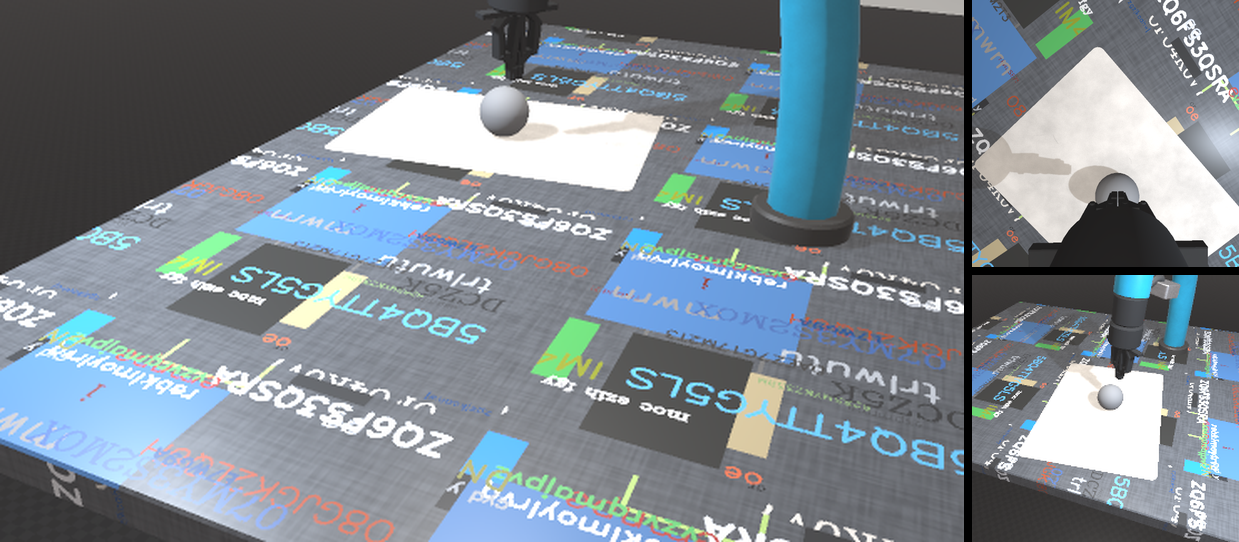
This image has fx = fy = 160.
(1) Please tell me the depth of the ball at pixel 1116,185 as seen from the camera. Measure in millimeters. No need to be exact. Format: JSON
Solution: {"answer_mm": 185}
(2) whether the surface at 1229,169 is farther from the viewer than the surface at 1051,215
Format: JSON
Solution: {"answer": false}
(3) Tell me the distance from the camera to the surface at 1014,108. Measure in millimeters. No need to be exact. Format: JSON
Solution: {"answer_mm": 238}
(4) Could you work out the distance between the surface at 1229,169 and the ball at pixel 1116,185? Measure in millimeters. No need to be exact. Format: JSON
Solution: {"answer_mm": 168}
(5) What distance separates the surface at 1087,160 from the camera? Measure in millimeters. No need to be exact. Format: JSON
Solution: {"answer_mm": 234}
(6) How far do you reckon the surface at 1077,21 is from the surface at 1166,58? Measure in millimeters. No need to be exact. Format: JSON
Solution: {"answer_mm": 129}
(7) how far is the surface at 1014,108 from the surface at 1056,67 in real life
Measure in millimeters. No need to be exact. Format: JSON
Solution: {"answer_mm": 84}
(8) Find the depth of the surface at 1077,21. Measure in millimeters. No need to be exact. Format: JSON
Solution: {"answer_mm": 217}
